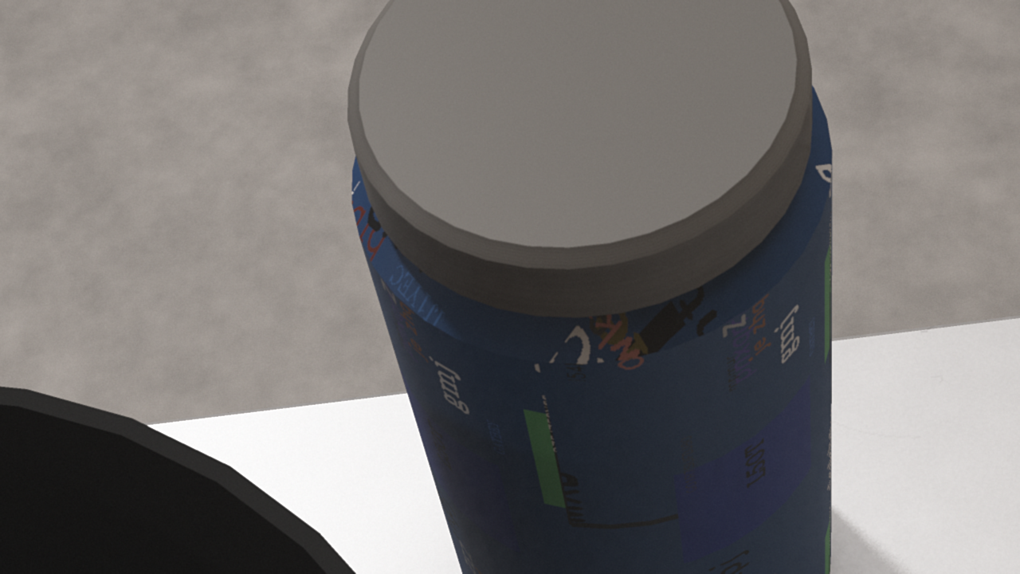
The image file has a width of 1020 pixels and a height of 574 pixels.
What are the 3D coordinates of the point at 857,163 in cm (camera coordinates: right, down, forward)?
(23.6, -8.3, 141.9)

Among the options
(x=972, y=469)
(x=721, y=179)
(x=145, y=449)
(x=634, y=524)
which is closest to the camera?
(x=721, y=179)

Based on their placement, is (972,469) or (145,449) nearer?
(145,449)

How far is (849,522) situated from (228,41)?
1.209 m

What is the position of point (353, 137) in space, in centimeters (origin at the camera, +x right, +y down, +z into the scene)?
(-2.1, -2.0, 28.4)

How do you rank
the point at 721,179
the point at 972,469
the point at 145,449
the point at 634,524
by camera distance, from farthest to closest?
the point at 972,469, the point at 634,524, the point at 145,449, the point at 721,179

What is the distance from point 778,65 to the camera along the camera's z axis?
0.280 meters

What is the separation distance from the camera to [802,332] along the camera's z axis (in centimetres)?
30.1

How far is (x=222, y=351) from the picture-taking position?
4.573ft

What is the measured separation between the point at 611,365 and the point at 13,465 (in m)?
0.096

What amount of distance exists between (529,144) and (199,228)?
120.0 centimetres

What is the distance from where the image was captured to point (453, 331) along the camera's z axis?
0.936 ft

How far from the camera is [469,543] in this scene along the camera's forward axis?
0.349 metres

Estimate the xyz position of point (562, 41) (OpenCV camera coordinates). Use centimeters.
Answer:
(0.7, -3.4, 28.7)

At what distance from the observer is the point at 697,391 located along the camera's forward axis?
291 millimetres

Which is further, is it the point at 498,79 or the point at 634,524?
the point at 634,524

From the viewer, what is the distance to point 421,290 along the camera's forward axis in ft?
0.944

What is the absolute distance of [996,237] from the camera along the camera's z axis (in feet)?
4.495

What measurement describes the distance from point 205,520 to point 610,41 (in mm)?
91

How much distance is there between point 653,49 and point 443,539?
154 millimetres

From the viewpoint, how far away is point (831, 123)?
4.730 feet

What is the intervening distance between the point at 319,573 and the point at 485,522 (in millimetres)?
54
